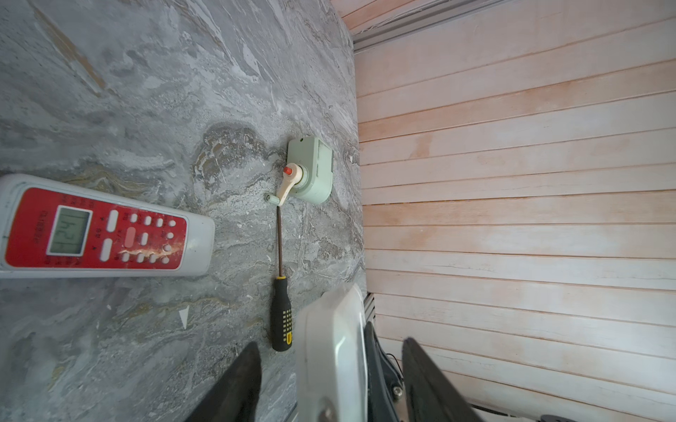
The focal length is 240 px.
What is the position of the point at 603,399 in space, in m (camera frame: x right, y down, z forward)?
(0.670, 0.414, 0.578)

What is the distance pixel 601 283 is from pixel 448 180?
1.326 feet

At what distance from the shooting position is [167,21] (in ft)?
0.708

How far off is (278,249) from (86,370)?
0.700ft

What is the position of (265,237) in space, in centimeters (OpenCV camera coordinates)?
(-9.0, 2.5, 32.8)

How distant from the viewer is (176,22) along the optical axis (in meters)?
0.222

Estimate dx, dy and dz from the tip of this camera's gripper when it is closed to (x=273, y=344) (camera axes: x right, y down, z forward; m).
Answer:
(-0.077, 0.112, 0.230)

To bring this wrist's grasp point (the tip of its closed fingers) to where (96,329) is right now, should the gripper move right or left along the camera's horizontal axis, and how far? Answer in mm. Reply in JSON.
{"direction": "left", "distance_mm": 167}

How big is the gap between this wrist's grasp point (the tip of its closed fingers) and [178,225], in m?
0.177

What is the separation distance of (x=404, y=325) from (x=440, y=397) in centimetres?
78.2

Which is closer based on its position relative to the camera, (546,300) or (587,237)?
(587,237)

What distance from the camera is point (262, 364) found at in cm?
32.0

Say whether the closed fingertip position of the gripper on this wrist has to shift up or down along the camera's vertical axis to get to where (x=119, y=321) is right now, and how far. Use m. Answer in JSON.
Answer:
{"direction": "down", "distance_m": 0.023}

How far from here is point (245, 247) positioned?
0.297 m

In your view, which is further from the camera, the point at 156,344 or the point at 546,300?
the point at 546,300

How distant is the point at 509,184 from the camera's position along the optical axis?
0.604m

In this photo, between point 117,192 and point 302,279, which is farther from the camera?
point 302,279

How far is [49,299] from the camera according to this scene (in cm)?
15.0

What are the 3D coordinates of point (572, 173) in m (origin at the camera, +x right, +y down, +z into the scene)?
(0.565, -0.096, 0.551)

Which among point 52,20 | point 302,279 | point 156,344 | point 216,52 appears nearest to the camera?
point 52,20

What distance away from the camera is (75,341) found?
6.29 inches

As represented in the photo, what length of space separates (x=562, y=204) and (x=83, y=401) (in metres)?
0.843

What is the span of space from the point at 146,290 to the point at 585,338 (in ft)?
2.933

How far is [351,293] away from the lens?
0.123 metres

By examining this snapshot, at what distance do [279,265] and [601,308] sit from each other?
761 mm

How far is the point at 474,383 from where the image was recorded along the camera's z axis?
0.697m

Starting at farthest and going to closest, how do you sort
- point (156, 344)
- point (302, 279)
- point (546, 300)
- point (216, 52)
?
1. point (546, 300)
2. point (302, 279)
3. point (216, 52)
4. point (156, 344)
